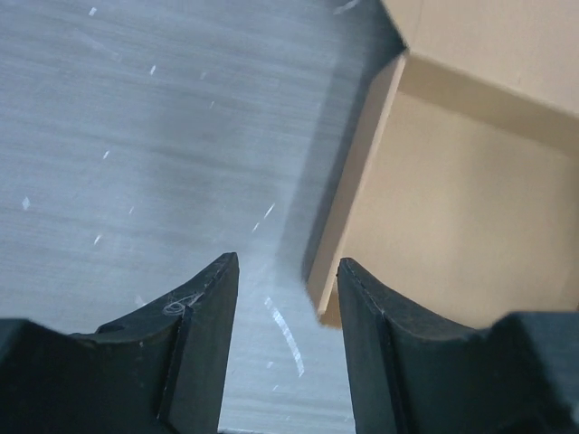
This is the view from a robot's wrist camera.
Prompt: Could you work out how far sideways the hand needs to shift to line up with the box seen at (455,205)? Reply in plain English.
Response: Lining my fingers up with the box seen at (455,205) takes a sideways move of 0.149 m right.

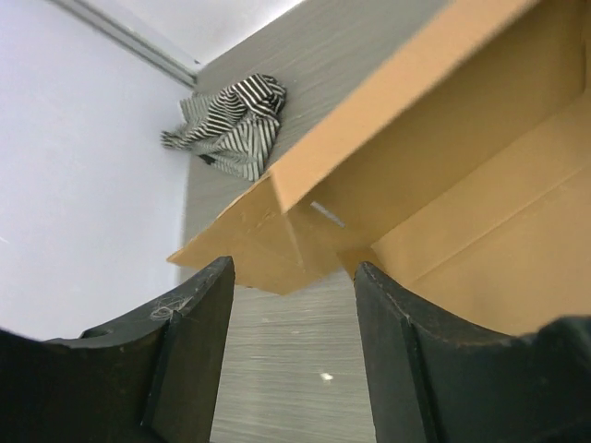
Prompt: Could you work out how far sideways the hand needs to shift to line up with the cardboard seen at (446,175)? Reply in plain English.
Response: Lining my fingers up with the cardboard seen at (446,175) takes a sideways move of 0.152 m right.

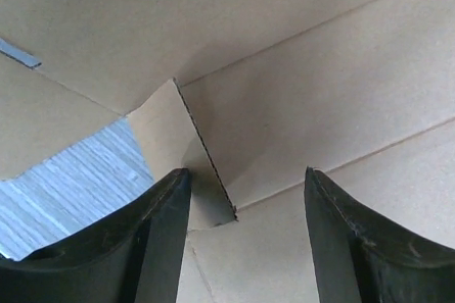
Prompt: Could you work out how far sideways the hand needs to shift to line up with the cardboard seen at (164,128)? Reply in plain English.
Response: Lining my fingers up with the cardboard seen at (164,128) takes a sideways move of 0.034 m left.

